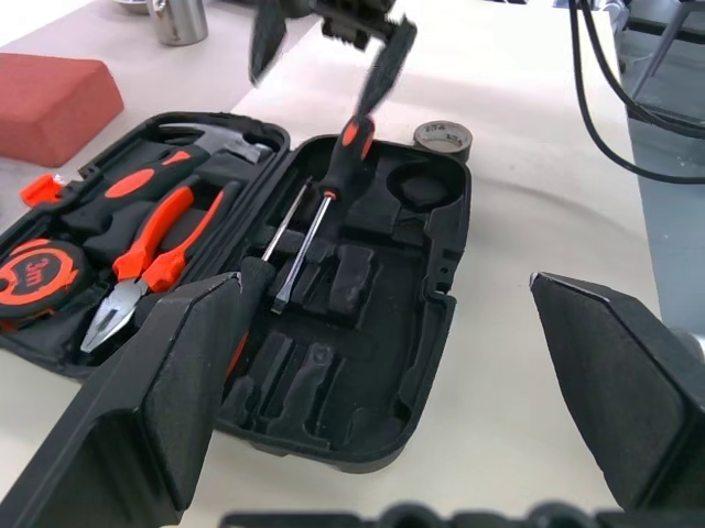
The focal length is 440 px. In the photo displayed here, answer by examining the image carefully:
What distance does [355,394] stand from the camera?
224mm

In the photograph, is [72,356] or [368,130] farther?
[368,130]

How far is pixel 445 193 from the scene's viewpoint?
0.328m

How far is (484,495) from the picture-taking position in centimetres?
20.4

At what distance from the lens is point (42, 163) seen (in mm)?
392

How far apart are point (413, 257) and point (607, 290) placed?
21.0cm

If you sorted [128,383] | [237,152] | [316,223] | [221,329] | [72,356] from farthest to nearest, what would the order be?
[237,152] → [316,223] → [72,356] → [221,329] → [128,383]

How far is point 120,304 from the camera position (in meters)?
0.256

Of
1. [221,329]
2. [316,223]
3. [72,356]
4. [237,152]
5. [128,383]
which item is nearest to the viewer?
[128,383]

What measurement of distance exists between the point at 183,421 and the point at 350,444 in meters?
0.146

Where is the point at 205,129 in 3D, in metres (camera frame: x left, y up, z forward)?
(0.129, 0.120, 0.380)

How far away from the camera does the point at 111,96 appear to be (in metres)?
0.435

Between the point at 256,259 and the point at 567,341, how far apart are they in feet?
0.701

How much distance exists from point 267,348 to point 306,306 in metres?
0.035

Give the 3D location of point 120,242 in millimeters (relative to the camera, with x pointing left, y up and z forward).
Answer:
(154, 16, 288)

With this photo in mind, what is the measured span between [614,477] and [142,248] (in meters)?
0.277

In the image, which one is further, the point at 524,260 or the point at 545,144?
the point at 545,144

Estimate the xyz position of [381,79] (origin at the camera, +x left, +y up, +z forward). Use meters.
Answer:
(-0.019, 0.123, 0.287)

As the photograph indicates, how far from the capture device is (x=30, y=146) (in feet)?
1.256

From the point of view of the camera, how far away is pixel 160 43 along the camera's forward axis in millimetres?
580

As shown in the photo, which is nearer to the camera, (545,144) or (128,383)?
(128,383)

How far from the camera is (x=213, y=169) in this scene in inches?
13.25

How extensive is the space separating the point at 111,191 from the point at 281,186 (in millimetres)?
123
